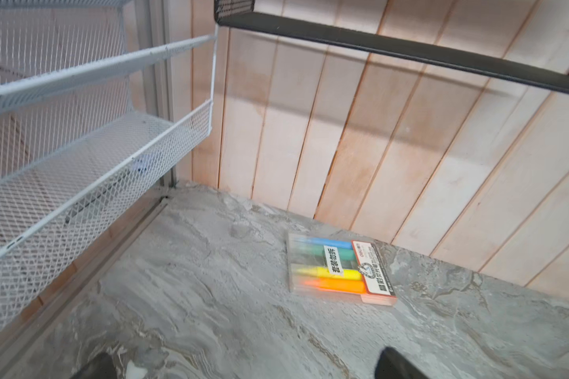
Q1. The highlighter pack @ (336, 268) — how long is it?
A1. Estimated 13.4 centimeters.

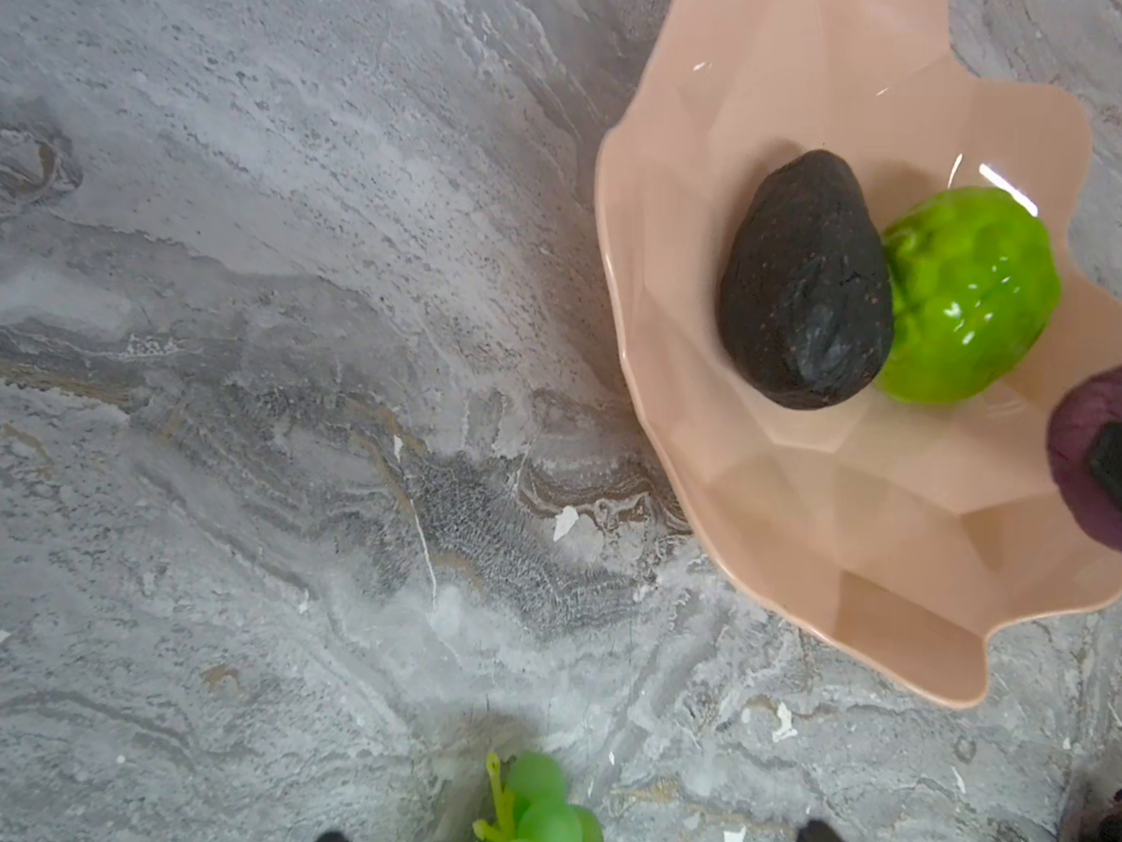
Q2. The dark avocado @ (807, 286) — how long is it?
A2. Estimated 8.0 centimeters.

